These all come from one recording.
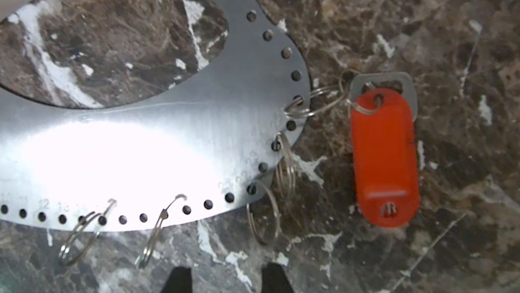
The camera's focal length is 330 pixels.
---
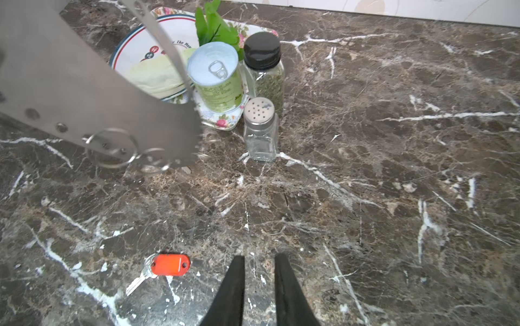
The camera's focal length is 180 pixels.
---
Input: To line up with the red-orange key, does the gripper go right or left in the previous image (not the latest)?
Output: right
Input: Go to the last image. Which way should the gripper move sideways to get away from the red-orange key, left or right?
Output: right
